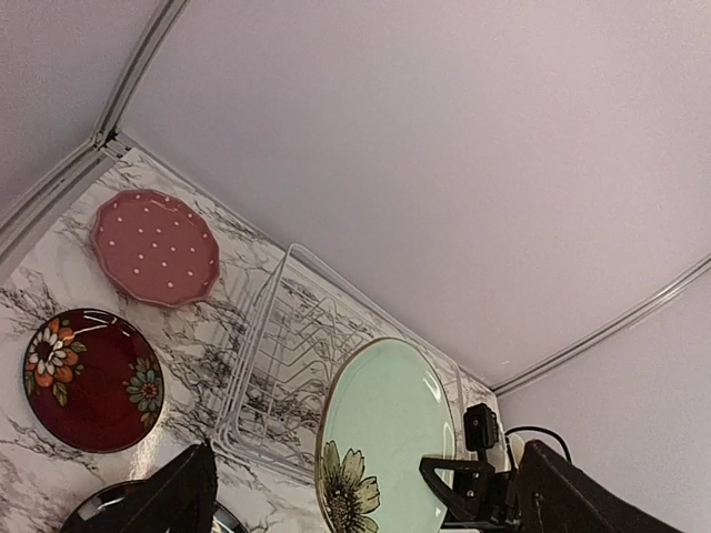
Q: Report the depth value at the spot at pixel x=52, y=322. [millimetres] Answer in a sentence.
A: The spot at pixel x=52, y=322 sits 299 millimetres from the camera.
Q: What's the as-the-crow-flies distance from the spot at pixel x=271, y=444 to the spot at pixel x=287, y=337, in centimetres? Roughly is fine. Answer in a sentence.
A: The spot at pixel x=271, y=444 and the spot at pixel x=287, y=337 are 18 centimetres apart.
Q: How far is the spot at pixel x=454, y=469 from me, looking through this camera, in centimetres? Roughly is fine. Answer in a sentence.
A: The camera sees the spot at pixel x=454, y=469 at a depth of 33 centimetres.
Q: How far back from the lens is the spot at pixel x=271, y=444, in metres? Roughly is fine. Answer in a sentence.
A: The estimated depth of the spot at pixel x=271, y=444 from the camera is 0.45 metres.
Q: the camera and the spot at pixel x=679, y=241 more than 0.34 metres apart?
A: yep
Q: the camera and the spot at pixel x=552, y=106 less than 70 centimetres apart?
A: yep
